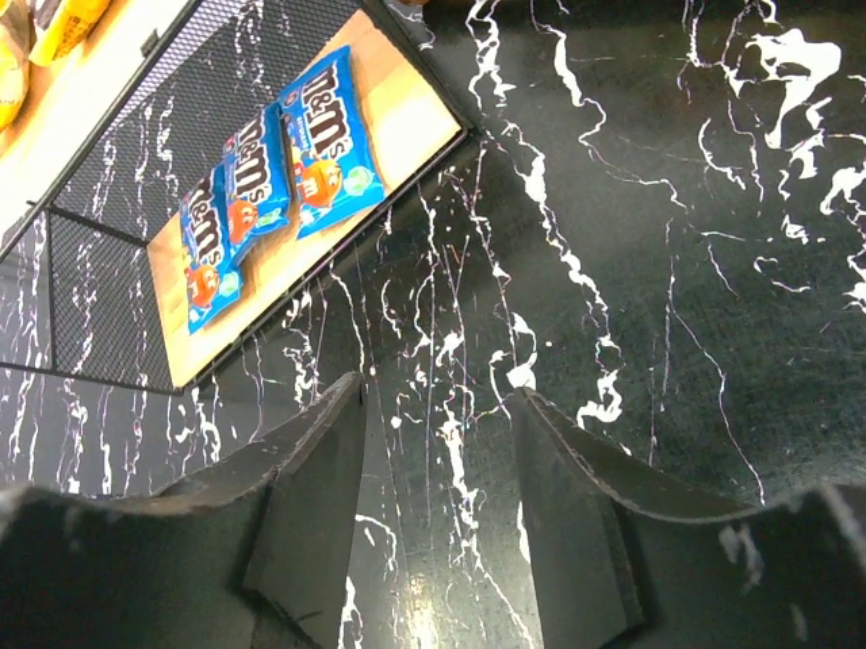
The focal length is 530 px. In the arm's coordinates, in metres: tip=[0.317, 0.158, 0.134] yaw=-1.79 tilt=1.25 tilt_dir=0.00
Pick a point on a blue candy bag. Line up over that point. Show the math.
Blue candy bag: at (338, 183)
Spot straight below the gripper: (580, 436)
Offset right in the image: about -0.125 m
Offset up in the image: about 0.160 m
Image right, in the arm's axes = (cos(yaw), sin(yaw)) = (cos(-1.79), sin(-1.79)) = (-0.217, -0.976)
Image up, in the arm's axes = (-sin(yaw), cos(yaw)) = (0.976, -0.217)
Move = offset right * image right + offset up * image up = -0.125 * (-0.217, -0.976) + 0.160 * (0.976, -0.217) = (0.183, 0.087) m
Target = tip + move = (0.317, 0.158) + (0.183, 0.087) = (0.500, 0.245) m
Length of the move = sqrt(0.183^2 + 0.087^2) = 0.203 m
Already lined up (within 0.02 m)? 0.203 >= 0.02, so no
